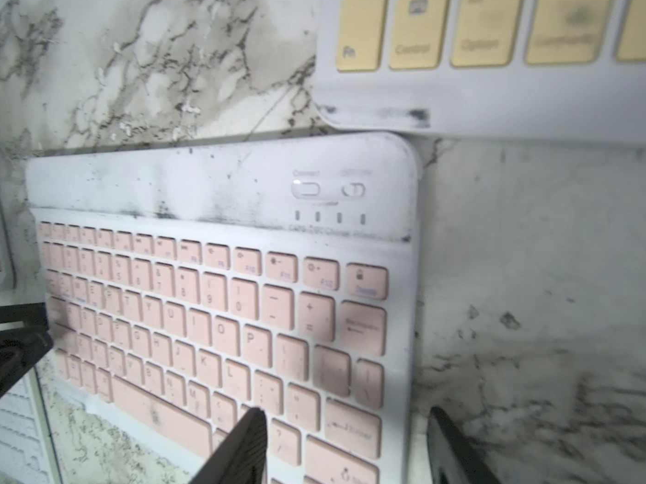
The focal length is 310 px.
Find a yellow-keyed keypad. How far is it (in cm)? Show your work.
Location: (485, 44)
Endpoints: (458, 21), (515, 30)
Span in pixels = sqrt((515 - 458)^2 + (30 - 21)^2) = 58 px
Physical span: about 1.4 cm
Depth = focal length * physical span / span in pixels = 310 * 1.4 / 58 = 7.5 cm
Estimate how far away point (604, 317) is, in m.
0.072
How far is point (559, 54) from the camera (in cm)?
6.9
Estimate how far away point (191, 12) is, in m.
0.123
